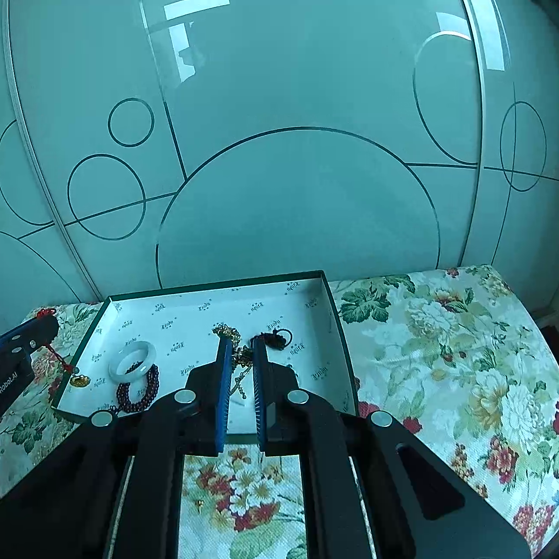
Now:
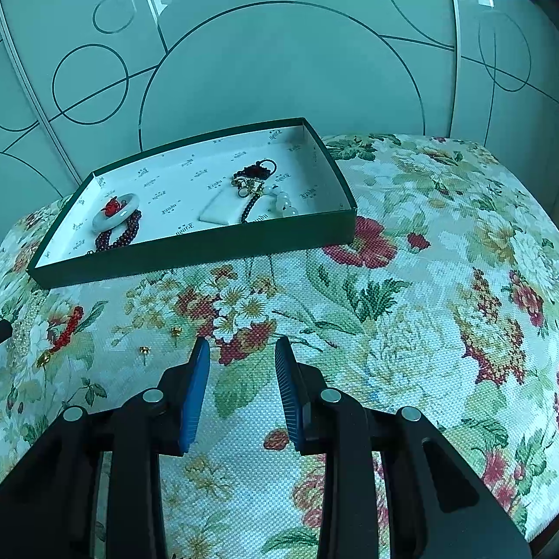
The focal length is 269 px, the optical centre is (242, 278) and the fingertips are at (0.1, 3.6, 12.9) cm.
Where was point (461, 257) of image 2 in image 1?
[448, 435]
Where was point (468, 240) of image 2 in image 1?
[459, 414]
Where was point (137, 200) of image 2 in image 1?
[154, 352]
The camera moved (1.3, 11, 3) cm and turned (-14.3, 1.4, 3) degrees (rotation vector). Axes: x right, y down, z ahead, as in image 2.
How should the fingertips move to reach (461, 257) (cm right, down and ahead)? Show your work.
Match in image 1: (448, 435)
Lens distortion: too large to triangulate
Depth ≈ 16.9 cm
Right of the camera ≈ 18.3 cm
Down from the camera ≈ -1.8 cm
From the fingertips = (right, down, depth) - fingertips = (18.3, -1.8, 16.9) - (0.1, 3.6, 12.9) = (18.2, -5.4, 4.0) cm
Between the fingers? no
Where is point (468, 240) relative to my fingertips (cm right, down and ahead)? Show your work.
Match in image 1: (459, 414)
Lens distortion: too large to triangulate
Depth ≈ 17.6 cm
Right of the camera ≈ 20.3 cm
Down from the camera ≈ -3.4 cm
From the fingertips = (right, down, depth) - fingertips = (20.3, -3.4, 17.6) - (0.1, 3.6, 12.9) = (20.2, -7.0, 4.7) cm
Between the fingers? no
